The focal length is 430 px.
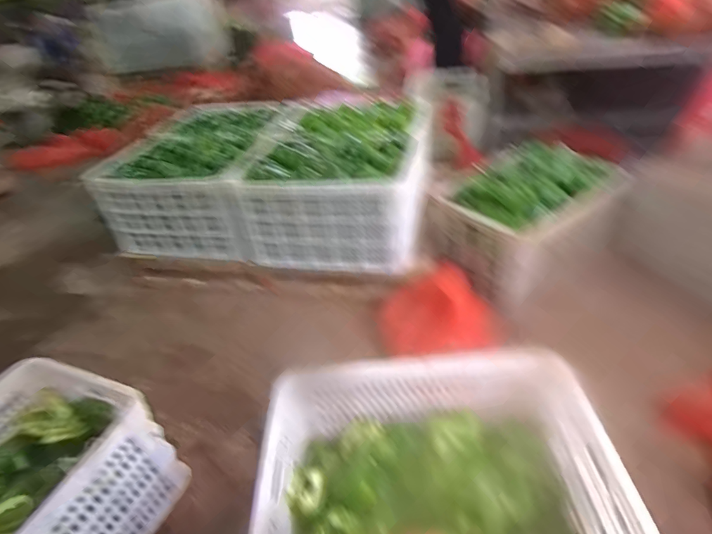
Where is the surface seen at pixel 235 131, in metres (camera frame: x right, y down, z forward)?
(-0.444, -0.503, 1.604)

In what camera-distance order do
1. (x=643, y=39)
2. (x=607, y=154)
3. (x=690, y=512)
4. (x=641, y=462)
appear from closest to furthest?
(x=690, y=512)
(x=641, y=462)
(x=643, y=39)
(x=607, y=154)

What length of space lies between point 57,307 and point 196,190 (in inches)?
29.71

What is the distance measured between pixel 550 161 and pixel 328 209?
0.703 m

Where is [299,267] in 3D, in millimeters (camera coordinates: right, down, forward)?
(-178, 3, 1361)

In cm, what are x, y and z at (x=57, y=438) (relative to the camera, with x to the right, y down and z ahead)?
(-57.9, 33.4, 84.2)

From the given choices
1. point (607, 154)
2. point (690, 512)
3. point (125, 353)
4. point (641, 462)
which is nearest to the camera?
point (690, 512)

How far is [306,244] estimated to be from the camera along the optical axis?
1271 millimetres

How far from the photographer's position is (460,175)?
1.482m

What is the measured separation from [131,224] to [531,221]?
3.961 feet

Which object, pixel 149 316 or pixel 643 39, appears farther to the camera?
pixel 643 39

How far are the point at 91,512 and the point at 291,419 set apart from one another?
1.210 ft

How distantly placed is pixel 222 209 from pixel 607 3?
1.764 metres

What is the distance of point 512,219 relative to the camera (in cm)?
114.2

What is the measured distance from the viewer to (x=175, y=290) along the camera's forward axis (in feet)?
4.755

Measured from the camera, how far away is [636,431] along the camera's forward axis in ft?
2.978

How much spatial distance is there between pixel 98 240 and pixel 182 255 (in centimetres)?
42.8

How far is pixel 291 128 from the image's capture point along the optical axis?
156.2 cm

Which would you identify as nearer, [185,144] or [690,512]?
[690,512]

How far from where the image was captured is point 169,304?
1452mm

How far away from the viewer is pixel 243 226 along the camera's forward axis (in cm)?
128.4

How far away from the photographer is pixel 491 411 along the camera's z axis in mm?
790

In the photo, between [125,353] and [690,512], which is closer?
[690,512]
